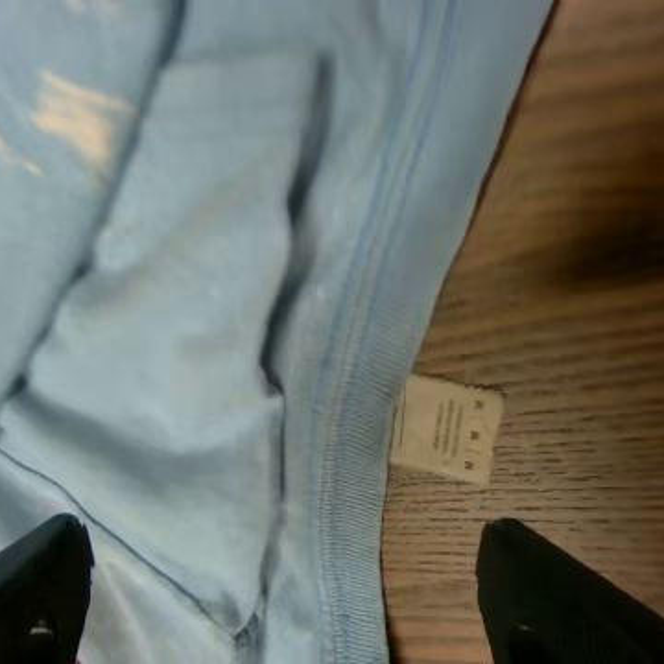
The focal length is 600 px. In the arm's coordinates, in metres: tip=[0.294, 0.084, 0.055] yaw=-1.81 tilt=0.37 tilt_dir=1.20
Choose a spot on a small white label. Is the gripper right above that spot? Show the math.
Small white label: at (445, 412)
Where the gripper would land: (376, 380)
Error right in the image ≈ 0.018 m
Error up in the image ≈ -0.006 m
Image right, in the arm's axes = (cos(yaw), sin(yaw)) = (cos(-1.81), sin(-1.81)) = (-0.237, -0.972)
Image up, in the arm's axes = (-sin(yaw), cos(yaw)) = (0.972, -0.237)
Move = error right × image right + error up × image up = 0.018 × (-0.237, -0.972) + (-0.006) × (0.972, -0.237) = (-0.010, -0.016) m
New position = tip + move = (0.294, 0.084) + (-0.010, -0.016) = (0.284, 0.068) m
Length of the move = √((-0.010)² + (-0.016)²) = 0.019 m
Lined up (within 0.02 m)? 0.019 < 0.02, so yes
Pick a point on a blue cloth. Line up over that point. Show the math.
Blue cloth: at (126, 200)
Where the gripper would land: (376, 380)
Error right in the image ≈ -0.070 m
Error up in the image ≈ 0.041 m
Image right, in the arm's axes = (cos(yaw), sin(yaw)) = (cos(-1.81), sin(-1.81)) = (-0.237, -0.972)
Image up, in the arm's axes = (-sin(yaw), cos(yaw)) = (0.972, -0.237)
Move = error right × image right + error up × image up = -0.070 × (-0.237, -0.972) + 0.041 × (0.972, -0.237) = (0.056, 0.058) m
New position = tip + move = (0.294, 0.084) + (0.056, 0.058) = (0.350, 0.142) m
Length of the move = √(0.056² + 0.058²) = 0.081 m
Lined up before the move (within 0.02 m)? 0.081 ≥ 0.02, so no
